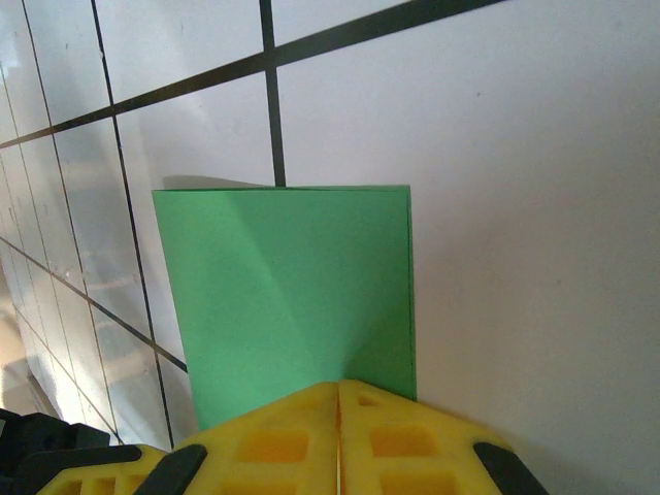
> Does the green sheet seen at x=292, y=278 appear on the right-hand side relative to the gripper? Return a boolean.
false
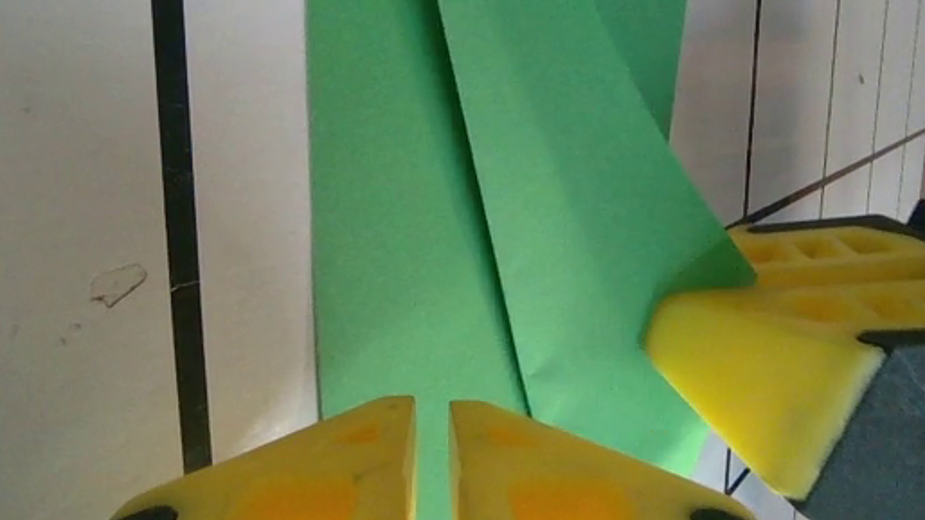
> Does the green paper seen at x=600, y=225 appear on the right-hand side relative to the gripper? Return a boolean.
true
